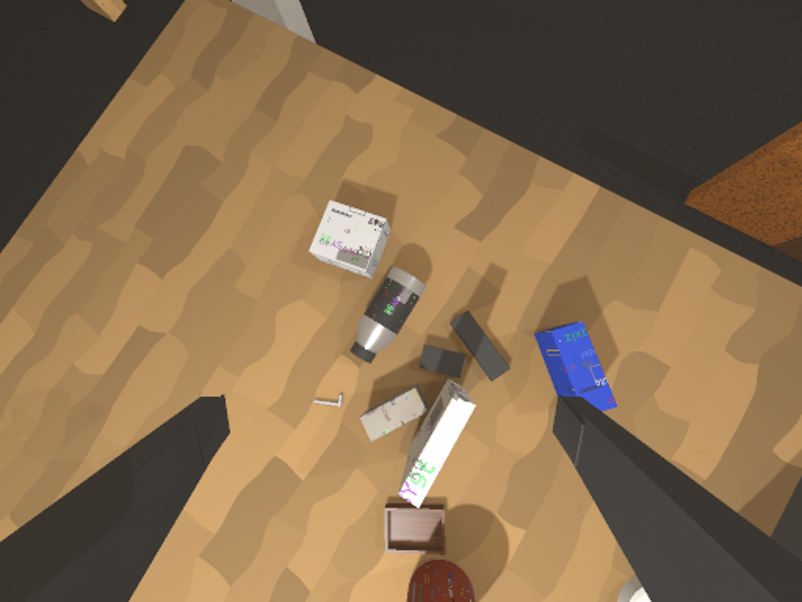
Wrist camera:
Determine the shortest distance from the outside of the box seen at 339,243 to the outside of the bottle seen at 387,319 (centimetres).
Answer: ~2.1 centimetres
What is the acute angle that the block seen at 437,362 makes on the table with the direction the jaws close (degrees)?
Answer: ~14°
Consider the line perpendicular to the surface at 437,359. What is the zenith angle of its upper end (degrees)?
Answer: ~0°
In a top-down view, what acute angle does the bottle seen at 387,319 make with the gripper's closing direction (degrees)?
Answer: ~58°
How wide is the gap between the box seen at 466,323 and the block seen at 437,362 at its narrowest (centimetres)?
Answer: ~0.8 centimetres
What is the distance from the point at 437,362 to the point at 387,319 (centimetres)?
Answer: ~8.1 centimetres
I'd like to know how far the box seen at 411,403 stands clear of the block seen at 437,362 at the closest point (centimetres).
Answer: ~2.0 centimetres
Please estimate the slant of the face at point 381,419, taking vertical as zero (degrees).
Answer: ~89°
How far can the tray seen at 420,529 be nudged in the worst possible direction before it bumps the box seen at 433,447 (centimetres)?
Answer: ~5.6 centimetres
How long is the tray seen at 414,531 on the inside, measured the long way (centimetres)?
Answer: ~6.2 centimetres
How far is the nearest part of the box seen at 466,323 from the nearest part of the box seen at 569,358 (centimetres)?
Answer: ~4.3 centimetres
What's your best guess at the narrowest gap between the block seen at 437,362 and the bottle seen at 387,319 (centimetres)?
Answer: ~3.3 centimetres
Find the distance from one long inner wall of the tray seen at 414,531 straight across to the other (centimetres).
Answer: ~4.0 centimetres
